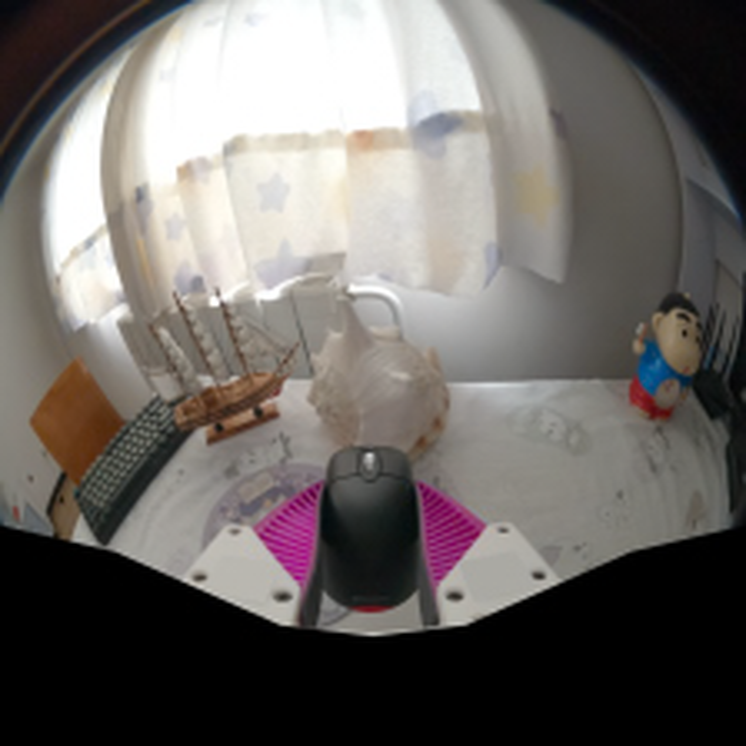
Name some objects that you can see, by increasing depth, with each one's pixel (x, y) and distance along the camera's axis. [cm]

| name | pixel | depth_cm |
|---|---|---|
| large white seashell | [371, 387] | 31.1 |
| wooden model sailing ship | [231, 404] | 37.9 |

